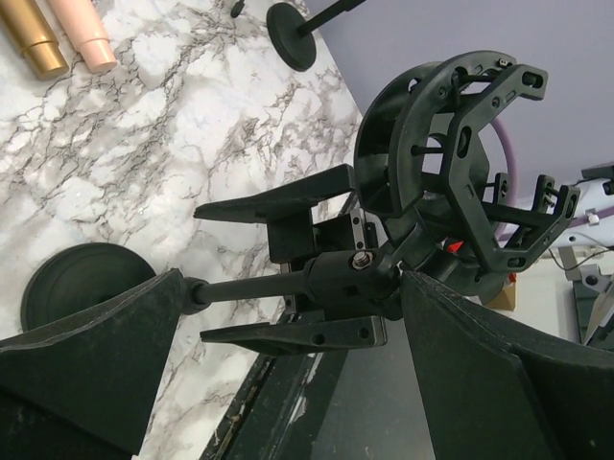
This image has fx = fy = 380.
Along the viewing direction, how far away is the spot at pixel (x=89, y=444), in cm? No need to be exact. 9
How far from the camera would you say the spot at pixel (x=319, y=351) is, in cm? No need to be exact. 29
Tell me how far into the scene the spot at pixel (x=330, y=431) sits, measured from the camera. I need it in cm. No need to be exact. 53
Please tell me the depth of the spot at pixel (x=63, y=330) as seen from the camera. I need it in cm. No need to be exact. 9
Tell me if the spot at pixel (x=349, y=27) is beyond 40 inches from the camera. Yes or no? No.
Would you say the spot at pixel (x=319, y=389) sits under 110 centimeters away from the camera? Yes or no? Yes.
